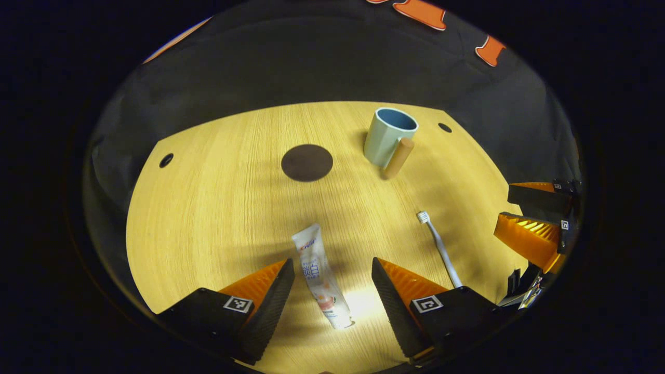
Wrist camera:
What's the distance to the surface at (308, 130) from the camera position?
A. 17 cm
B. 30 cm
B
What's the camera depth reading for the surface at (263, 242)?
A. 18 cm
B. 27 cm
C. 12 cm
A
Along the viewing direction, how far away is the surface at (392, 296)?
A. 8 cm
B. 5 cm
A
Guess how far the surface at (237, 275) is from the lens.
A. 30 cm
B. 15 cm
C. 60 cm
D. 8 cm
B
